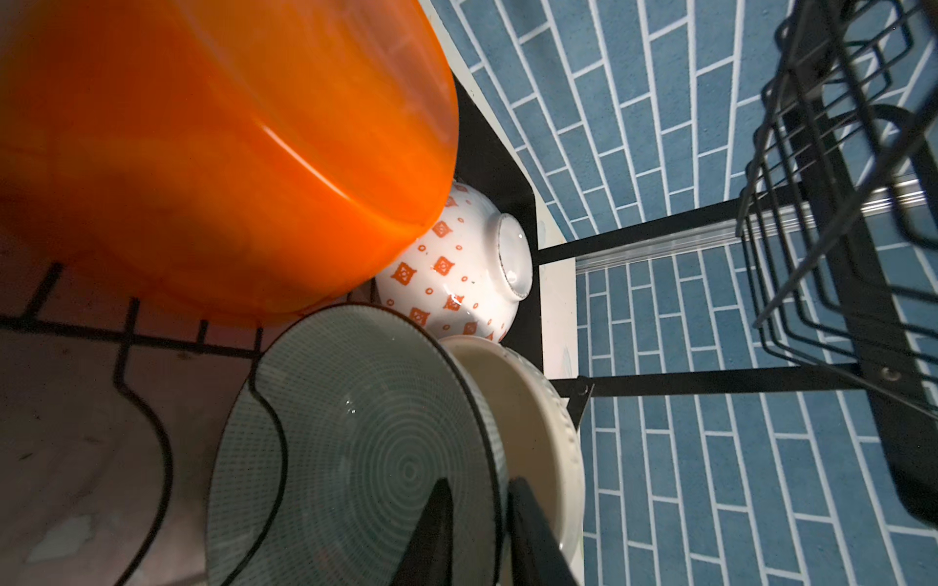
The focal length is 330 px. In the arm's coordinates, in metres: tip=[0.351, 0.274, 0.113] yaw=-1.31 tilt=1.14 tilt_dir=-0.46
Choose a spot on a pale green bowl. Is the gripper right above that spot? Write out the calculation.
Pale green bowl: pixel (355, 457)
Spot straight below the gripper: (338, 473)
Offset right in the image ≈ 0.005 m
Offset up in the image ≈ 0.006 m
Image right, in the arm's axes = (cos(yaw), sin(yaw)) = (cos(-1.31), sin(-1.31)) = (0.258, -0.966)
Image up, in the arm's axes = (-sin(yaw), cos(yaw)) = (0.966, 0.258)
Move = offset right × image right + offset up × image up = 0.005 × (0.258, -0.966) + 0.006 × (0.966, 0.258) = (0.007, -0.003) m
New position = tip + move = (0.351, 0.274) + (0.007, -0.003) = (0.358, 0.271) m
Distance to move = √(0.007² + (-0.003)²) = 0.008 m
Lined up (within 0.02 m)? 0.008 < 0.02, so yes
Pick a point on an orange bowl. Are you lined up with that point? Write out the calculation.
Orange bowl: pixel (203, 152)
Spot straight below the gripper: (338, 473)
Offset right in the image ≈ -0.072 m
Offset up in the image ≈ 0.064 m
Image right, in the arm's axes = (cos(yaw), sin(yaw)) = (cos(-1.31), sin(-1.31)) = (0.258, -0.966)
Image up, in the arm's axes = (-sin(yaw), cos(yaw)) = (0.966, 0.258)
Move = offset right × image right + offset up × image up = -0.072 × (0.258, -0.966) + 0.064 × (0.966, 0.258) = (0.043, 0.086) m
New position = tip + move = (0.351, 0.274) + (0.043, 0.086) = (0.394, 0.360) m
Distance to move = √(0.043² + 0.086²) = 0.096 m
Lined up (within 0.02 m)? 0.096 ≥ 0.02, so no
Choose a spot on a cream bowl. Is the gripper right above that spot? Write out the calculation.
Cream bowl: pixel (527, 430)
Spot straight below the gripper: (338, 473)
Offset right in the image ≈ 0.035 m
Offset up in the image ≈ 0.015 m
Image right, in the arm's axes = (cos(yaw), sin(yaw)) = (cos(-1.31), sin(-1.31)) = (0.258, -0.966)
Image up, in the arm's axes = (-sin(yaw), cos(yaw)) = (0.966, 0.258)
Move = offset right × image right + offset up × image up = 0.035 × (0.258, -0.966) + 0.015 × (0.966, 0.258) = (0.024, -0.030) m
New position = tip + move = (0.351, 0.274) + (0.024, -0.030) = (0.375, 0.244) m
Distance to move = √(0.024² + (-0.030)²) = 0.038 m
Lined up (within 0.02 m)? 0.038 ≥ 0.02, so no
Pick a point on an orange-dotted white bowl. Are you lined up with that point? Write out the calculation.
Orange-dotted white bowl: pixel (452, 274)
Spot straight below the gripper: (338, 473)
Offset right in the image ≈ 0.039 m
Offset up in the image ≈ 0.086 m
Image right, in the arm's axes = (cos(yaw), sin(yaw)) = (cos(-1.31), sin(-1.31)) = (0.258, -0.966)
Image up, in the arm's axes = (-sin(yaw), cos(yaw)) = (0.966, 0.258)
Move = offset right × image right + offset up × image up = 0.039 × (0.258, -0.966) + 0.086 × (0.966, 0.258) = (0.093, -0.015) m
New position = tip + move = (0.351, 0.274) + (0.093, -0.015) = (0.444, 0.259) m
Distance to move = √(0.093² + (-0.015)²) = 0.094 m
Lined up (within 0.02 m)? 0.094 ≥ 0.02, so no
